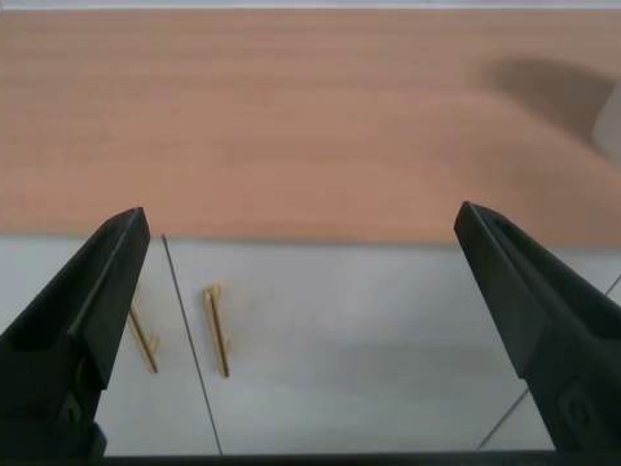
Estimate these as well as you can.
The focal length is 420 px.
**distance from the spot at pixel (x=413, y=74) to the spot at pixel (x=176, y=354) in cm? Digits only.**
45.3

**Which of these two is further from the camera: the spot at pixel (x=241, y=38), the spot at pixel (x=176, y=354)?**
spot at pixel (x=241, y=38)

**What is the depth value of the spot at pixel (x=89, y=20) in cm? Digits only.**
71.6

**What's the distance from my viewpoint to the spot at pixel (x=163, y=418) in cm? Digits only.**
61.7

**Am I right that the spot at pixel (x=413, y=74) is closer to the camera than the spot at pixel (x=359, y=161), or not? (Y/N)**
N

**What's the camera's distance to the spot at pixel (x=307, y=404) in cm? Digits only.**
57.0

